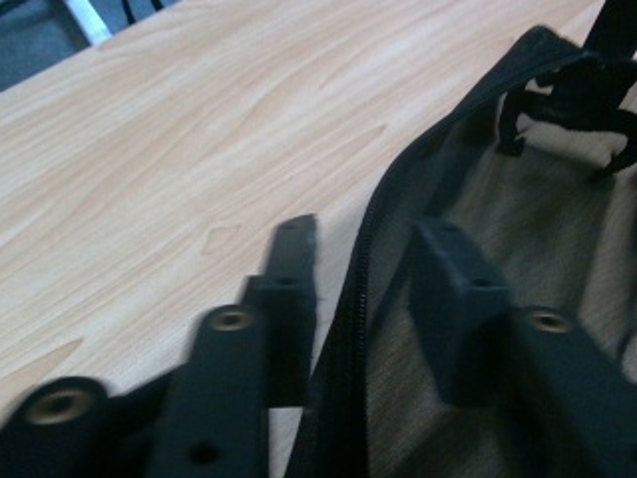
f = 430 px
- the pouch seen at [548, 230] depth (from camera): 18.6 centimeters.
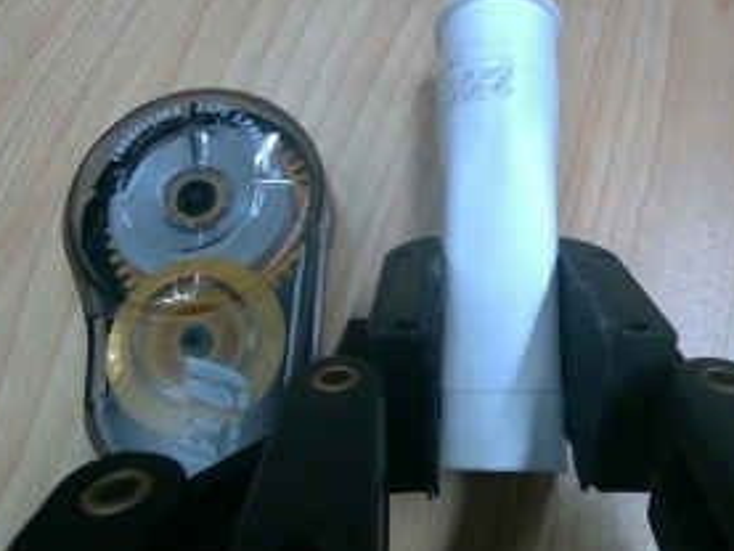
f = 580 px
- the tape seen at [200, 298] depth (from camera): 10.5 centimeters.
